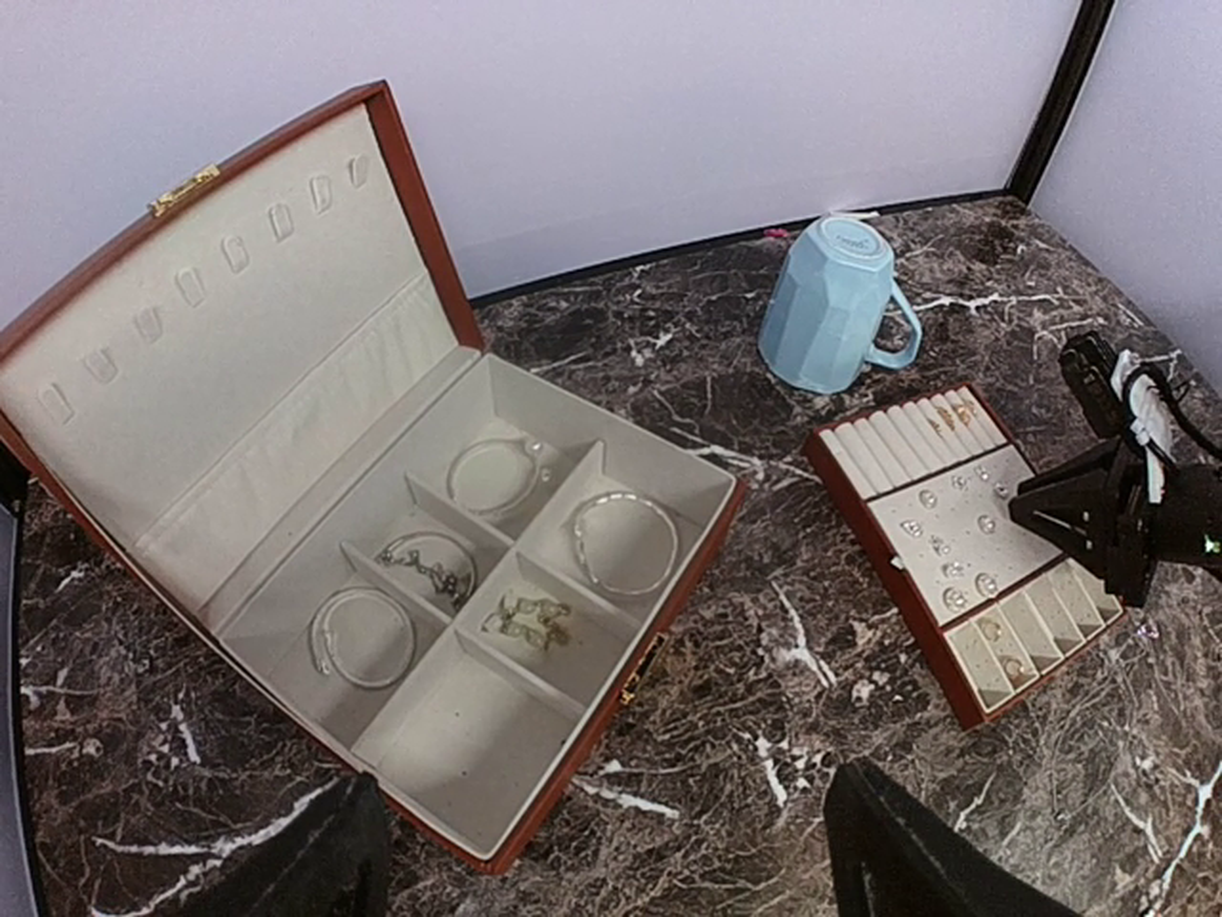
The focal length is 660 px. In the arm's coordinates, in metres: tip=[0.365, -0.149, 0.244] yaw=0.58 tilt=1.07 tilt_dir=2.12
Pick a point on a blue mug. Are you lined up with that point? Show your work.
Blue mug: pixel (837, 285)
Spot straight below the gripper: (582, 865)
Gap right in the picture ≈ 0.158 m
Gap up in the picture ≈ 0.310 m
Picture right, in the arm's axes = (cos(yaw), sin(yaw)) = (cos(0.58), sin(0.58)) = (0.836, 0.548)
Picture up, in the arm's axes = (-sin(yaw), cos(yaw)) = (-0.548, 0.836)
Move = gap right × picture right + gap up × picture up = 0.158 × (0.836, 0.548) + 0.310 × (-0.548, 0.836) = (-0.038, 0.346) m
New position = tip + move = (0.365, -0.149) + (-0.038, 0.346) = (0.327, 0.197) m
Distance to move = √((-0.038)² + 0.346²) = 0.348 m
Lined up (within 0.02 m)? 0.348 ≥ 0.02, so no
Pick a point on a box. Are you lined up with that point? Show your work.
Box: pixel (440, 553)
Spot straight below the gripper: (582, 865)
Gap right in the picture ≈ -0.082 m
Gap up in the picture ≈ 0.169 m
Picture right, in the arm's axes = (cos(yaw), sin(yaw)) = (cos(0.58), sin(0.58)) = (0.836, 0.548)
Picture up, in the arm's axes = (-sin(yaw), cos(yaw)) = (-0.548, 0.836)
Move = gap right × picture right + gap up × picture up = -0.082 × (0.836, 0.548) + 0.169 × (-0.548, 0.836) = (-0.161, 0.096) m
New position = tip + move = (0.365, -0.149) + (-0.161, 0.096) = (0.204, -0.053) m
Distance to move = √((-0.161)² + 0.096²) = 0.187 m
Lined up (within 0.02 m)? 0.187 ≥ 0.02, so no
